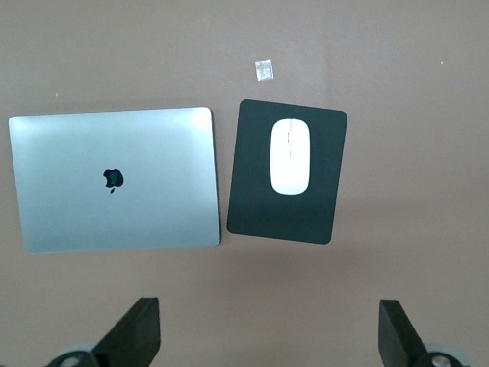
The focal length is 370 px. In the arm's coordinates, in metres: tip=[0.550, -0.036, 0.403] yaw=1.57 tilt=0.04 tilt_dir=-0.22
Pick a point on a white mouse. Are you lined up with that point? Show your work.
White mouse: pixel (289, 153)
Spot straight below the gripper: (289, 172)
Gap right in the picture ≈ 0.000 m
Gap up in the picture ≈ 0.029 m
Picture right, in the arm's axes = (cos(yaw), sin(yaw)) = (cos(1.57), sin(1.57)) = (0.001, 1.000)
Picture up, in the arm's axes = (-sin(yaw), cos(yaw)) = (-1.000, 0.001)
Move = gap right · picture right + gap up · picture up = 0.000 · (0.001, 1.000) + 0.029 · (-1.000, 0.001) = (-0.029, 0.000) m
New position = tip + move = (0.550, -0.036) + (-0.029, 0.000) = (0.521, -0.036) m
Distance to move = √((-0.029)² + 0.000²) = 0.029 m
Lined up (within 0.02 m)? 0.029 ≥ 0.02, so no
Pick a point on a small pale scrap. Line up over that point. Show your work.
Small pale scrap: pixel (264, 66)
Spot straight below the gripper: (289, 172)
Gap right in the picture ≈ -0.035 m
Gap up in the picture ≈ 0.159 m
Picture right, in the arm's axes = (cos(yaw), sin(yaw)) = (cos(1.57), sin(1.57)) = (0.001, 1.000)
Picture up, in the arm's axes = (-sin(yaw), cos(yaw)) = (-1.000, 0.001)
Move = gap right · picture right + gap up · picture up = -0.035 · (0.001, 1.000) + 0.159 · (-1.000, 0.001) = (-0.159, -0.035) m
New position = tip + move = (0.550, -0.036) + (-0.159, -0.035) = (0.391, -0.071) m
Distance to move = √((-0.159)² + (-0.035)²) = 0.163 m
Already lined up (within 0.02 m)? 0.163 ≥ 0.02, so no
